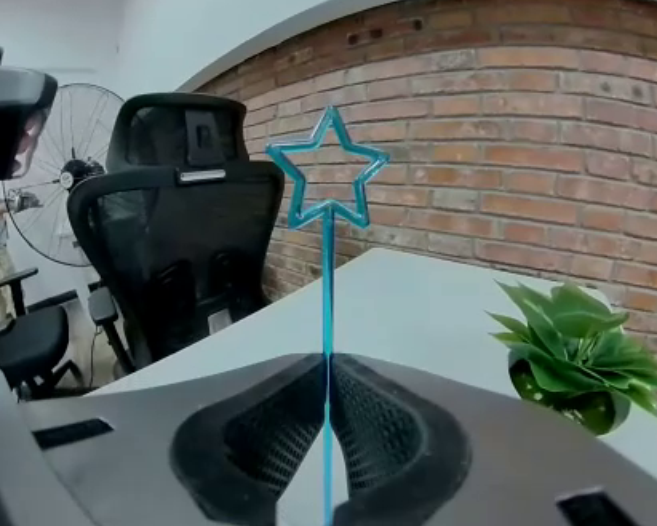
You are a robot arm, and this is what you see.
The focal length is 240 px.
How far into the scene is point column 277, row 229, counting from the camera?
966 mm
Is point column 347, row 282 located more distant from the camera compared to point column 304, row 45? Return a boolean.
false
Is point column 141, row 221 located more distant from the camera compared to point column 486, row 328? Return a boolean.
true
